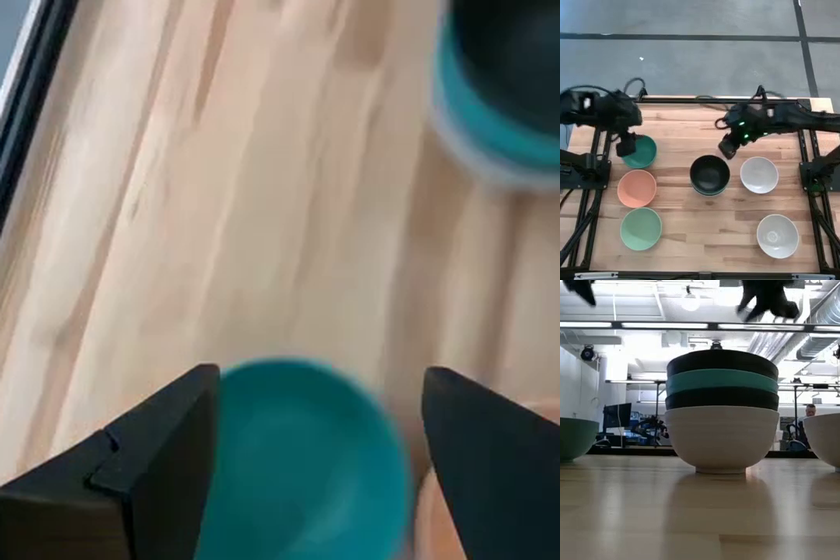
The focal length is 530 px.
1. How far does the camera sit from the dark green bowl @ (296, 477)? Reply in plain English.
37.1 cm, roughly.
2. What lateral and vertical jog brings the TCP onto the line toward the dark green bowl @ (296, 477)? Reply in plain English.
Move the gripper 0.1 cm to the left and 18.7 cm down.
